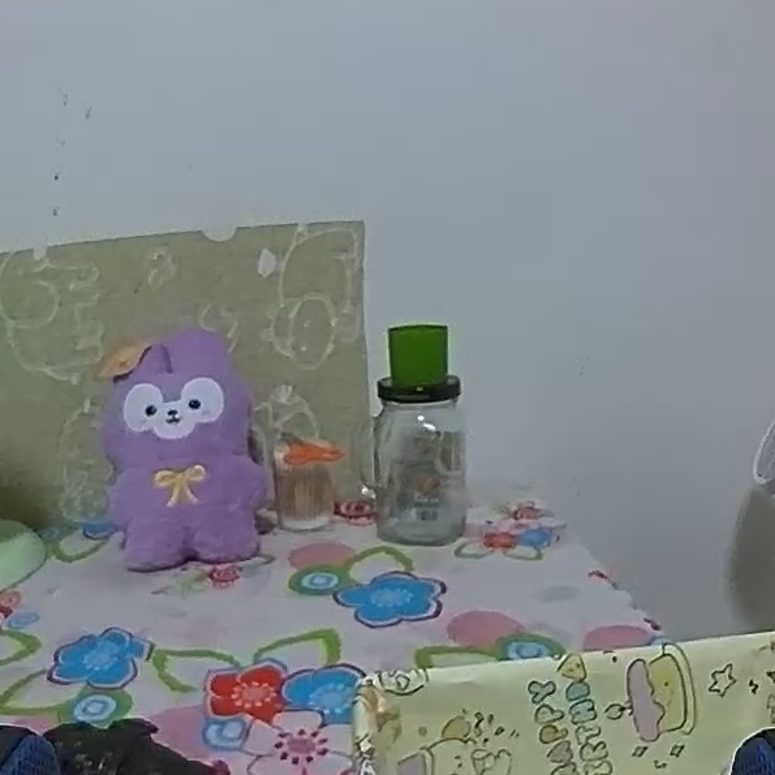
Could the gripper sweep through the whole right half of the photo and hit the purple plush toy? no
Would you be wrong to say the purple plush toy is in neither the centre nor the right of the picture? no
